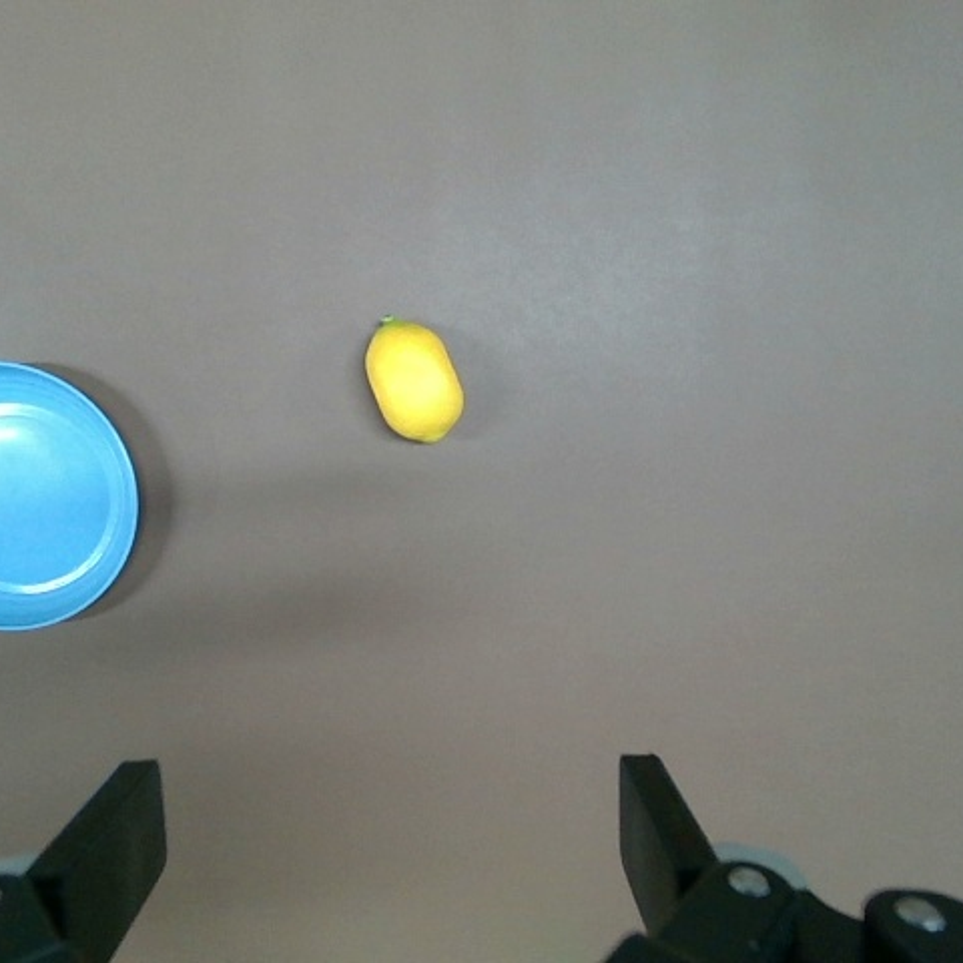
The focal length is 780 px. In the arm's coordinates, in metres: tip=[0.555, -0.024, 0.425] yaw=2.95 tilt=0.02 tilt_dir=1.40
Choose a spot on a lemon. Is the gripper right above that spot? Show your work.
Lemon: at (414, 382)
Where the gripper would land: (424, 488)
Offset right in the image ~ -0.004 m
Offset up in the image ~ 0.080 m
Image right, in the arm's axes = (cos(yaw), sin(yaw)) = (cos(2.95), sin(2.95)) = (-0.982, 0.190)
Image up, in the arm's axes = (-sin(yaw), cos(yaw)) = (-0.190, -0.982)
Move = offset right * image right + offset up * image up = -0.004 * (-0.982, 0.190) + 0.080 * (-0.190, -0.982) = (-0.011, -0.079) m
New position = tip + move = (0.555, -0.024) + (-0.011, -0.079) = (0.544, -0.103) m
Distance to move = sqrt((-0.011)**2 + (-0.079)**2) = 0.080 m
Lined up (within 0.02 m)? 0.080 >= 0.02, so no
